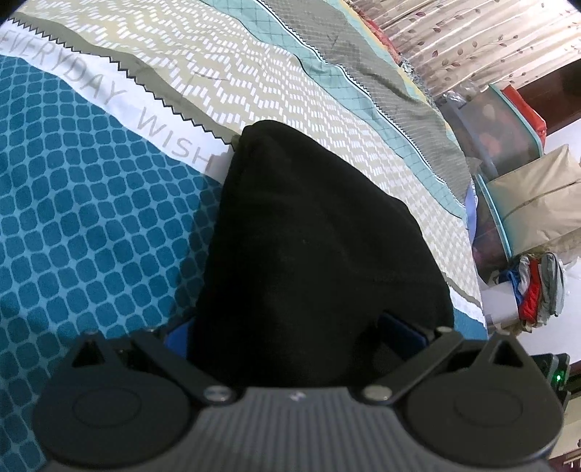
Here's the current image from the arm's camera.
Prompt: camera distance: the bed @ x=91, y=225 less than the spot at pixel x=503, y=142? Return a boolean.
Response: true

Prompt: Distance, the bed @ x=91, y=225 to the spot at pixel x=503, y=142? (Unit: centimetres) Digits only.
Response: 134.4

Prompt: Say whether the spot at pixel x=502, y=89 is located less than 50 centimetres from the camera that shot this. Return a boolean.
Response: false

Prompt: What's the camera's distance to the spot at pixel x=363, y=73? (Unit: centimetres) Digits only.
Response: 48.9

